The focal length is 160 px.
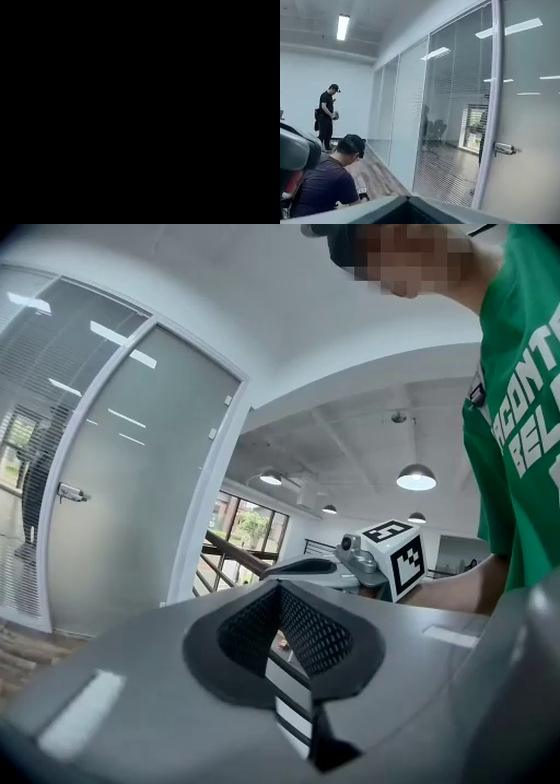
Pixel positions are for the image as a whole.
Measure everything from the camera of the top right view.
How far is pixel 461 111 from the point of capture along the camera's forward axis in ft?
5.269

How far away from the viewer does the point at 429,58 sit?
7.246 ft

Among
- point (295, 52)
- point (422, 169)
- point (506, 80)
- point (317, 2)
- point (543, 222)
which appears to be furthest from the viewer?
point (295, 52)

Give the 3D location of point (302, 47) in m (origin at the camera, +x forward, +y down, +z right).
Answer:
(3.764, -1.889, -3.353)

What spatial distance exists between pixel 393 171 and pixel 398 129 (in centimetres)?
84.6

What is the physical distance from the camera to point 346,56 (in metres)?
4.515

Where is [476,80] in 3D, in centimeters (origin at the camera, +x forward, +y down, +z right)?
(146.8, -30.1, 53.6)

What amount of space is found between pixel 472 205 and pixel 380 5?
4230mm

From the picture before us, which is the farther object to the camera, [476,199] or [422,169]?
[422,169]

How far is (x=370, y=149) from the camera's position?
171.27 inches

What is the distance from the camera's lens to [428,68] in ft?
7.212

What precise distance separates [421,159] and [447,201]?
699mm

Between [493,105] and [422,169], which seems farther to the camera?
[422,169]

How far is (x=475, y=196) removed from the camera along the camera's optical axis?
4.277 feet

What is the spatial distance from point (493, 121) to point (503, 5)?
1064 millimetres

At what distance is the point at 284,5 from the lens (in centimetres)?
300.4

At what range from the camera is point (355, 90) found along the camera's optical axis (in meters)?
4.778
